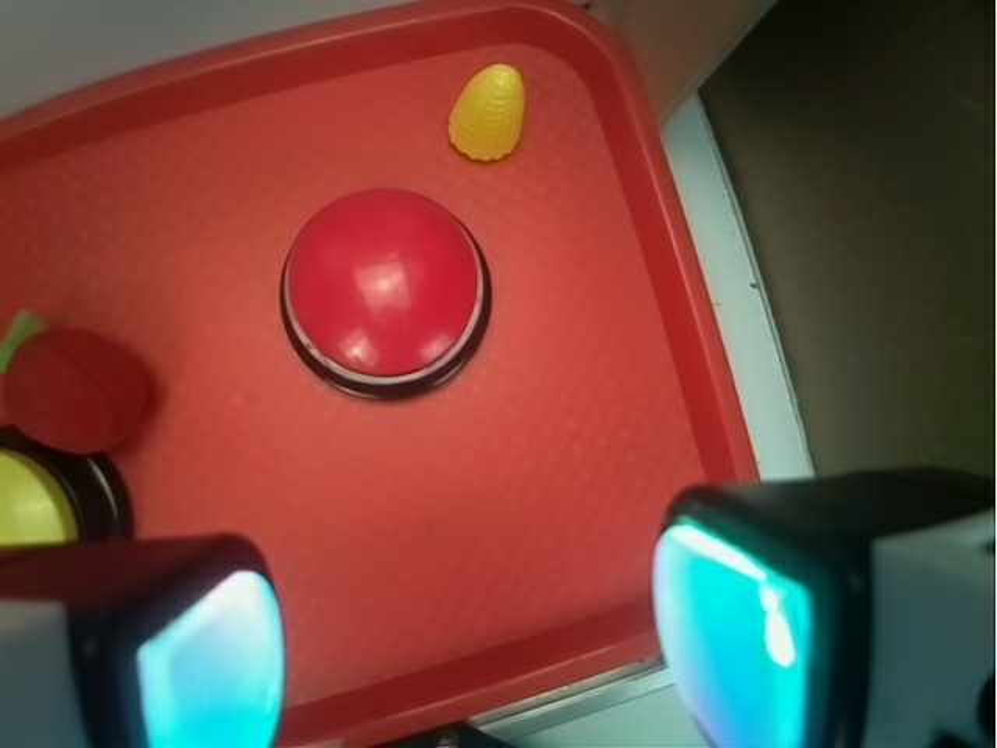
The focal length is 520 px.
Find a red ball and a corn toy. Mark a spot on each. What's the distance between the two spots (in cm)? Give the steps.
Red ball: at (75, 391), depth ≈ 17.0 cm
Corn toy: at (486, 112), depth ≈ 19.8 cm
Gap in the image plane ≈ 18.0 cm
Depth gap = 19.8 - 17.0 = 2.8 cm
Straight-line distance = √(gap in the image plane² + depth gap²) = √(18.0² + 2.8²) = 18.2 cm
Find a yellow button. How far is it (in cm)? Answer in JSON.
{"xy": [30, 496], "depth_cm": 17.2}
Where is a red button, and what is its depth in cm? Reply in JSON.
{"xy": [385, 292], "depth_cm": 18.1}
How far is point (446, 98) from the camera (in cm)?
22.7
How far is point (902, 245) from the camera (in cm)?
17.0
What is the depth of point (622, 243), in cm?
23.1
